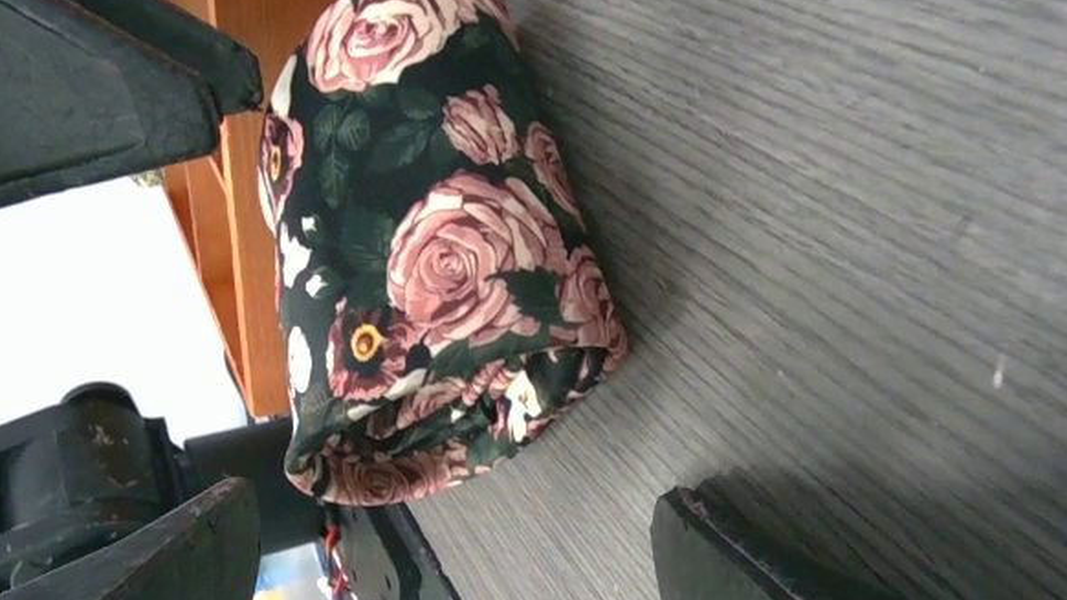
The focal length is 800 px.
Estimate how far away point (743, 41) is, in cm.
11.3
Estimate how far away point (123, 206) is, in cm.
56.2
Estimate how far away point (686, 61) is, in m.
0.123
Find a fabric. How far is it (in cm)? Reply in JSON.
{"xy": [450, 325], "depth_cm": 12.6}
